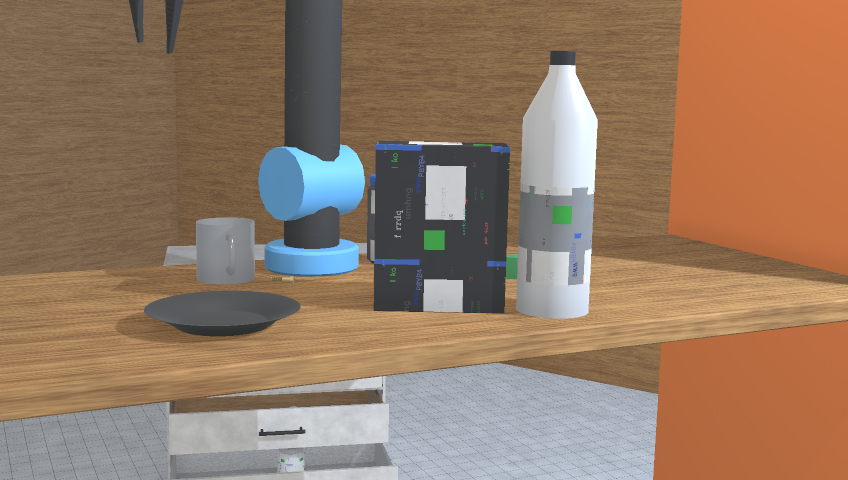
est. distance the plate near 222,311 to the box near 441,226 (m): 0.27
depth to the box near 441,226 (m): 1.18
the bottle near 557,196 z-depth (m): 1.16
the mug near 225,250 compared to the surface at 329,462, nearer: mug near 225,250
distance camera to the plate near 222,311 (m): 1.16
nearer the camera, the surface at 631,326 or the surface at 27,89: surface at 631,326
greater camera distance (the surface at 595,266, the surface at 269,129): surface at 269,129
